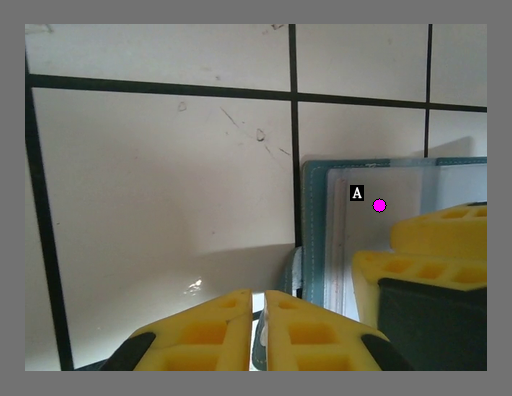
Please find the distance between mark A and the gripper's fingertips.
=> 9.6 cm
